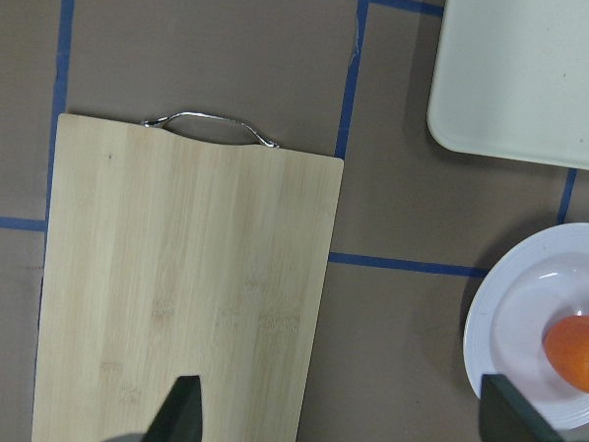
**Question:** Can you measure the surface at (x=360, y=354) to the surface at (x=148, y=35), in cm? Just the number.
**Answer:** 34.7

**Question:** Of the surface at (x=181, y=382) and the surface at (x=175, y=338), which is a longer way from the camera?
**Answer:** surface at (x=175, y=338)

**Question:** How far away from the viewer does the surface at (x=360, y=354) sit, in cm? Just the number.
**Answer:** 45.0

**Question:** How much is the distance from the surface at (x=175, y=338) to the surface at (x=511, y=105), in cm? Just the number.
**Answer:** 37.6

**Question:** Checking: how far is the surface at (x=511, y=105) from my camera right now, in cm? Just the number.
**Answer:** 42.3

**Question:** Estimate the distance between the camera and the surface at (x=466, y=54). Answer in cm. Just the number.
**Answer:** 40.8

